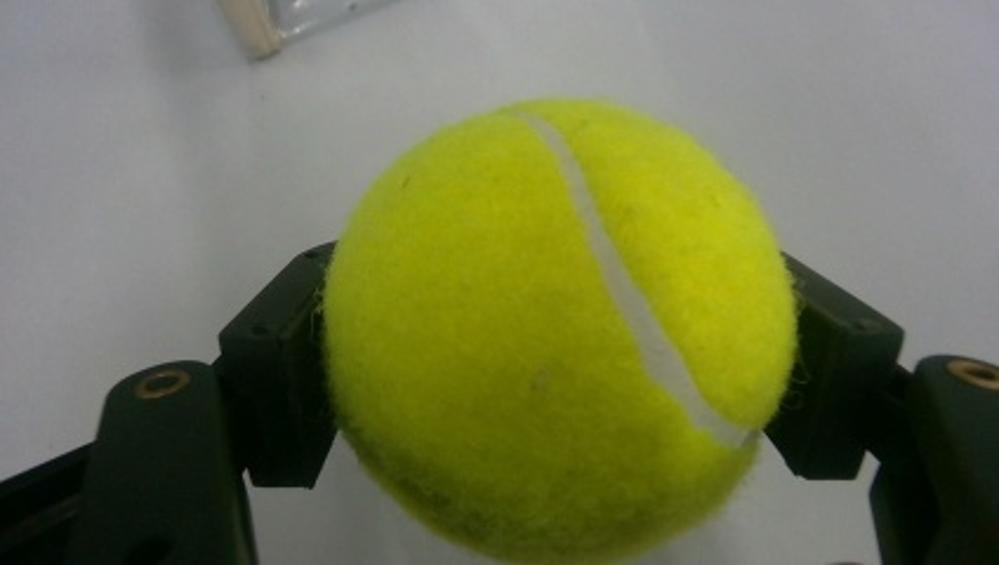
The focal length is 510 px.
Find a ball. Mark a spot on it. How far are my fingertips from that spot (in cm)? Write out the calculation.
Where the fingertips would meet: at (539, 312), depth ≈ 11.2 cm
Ball: at (559, 300), depth ≈ 6.2 cm
Ahead = object depth − fingertip depth = 6.2 − 11.2 = -5.0 cm
Right of the fingertips ≈ -0.1 cm
Down from the fingertips ≈ -0.4 cm
Total distance = √(ahead² + right² + down²) = √((-5.0)² + (-0.1)² + (-0.4)²) = 5.0 cm
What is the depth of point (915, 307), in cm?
13.6
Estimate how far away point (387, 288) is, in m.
0.067
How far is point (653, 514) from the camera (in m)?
0.062
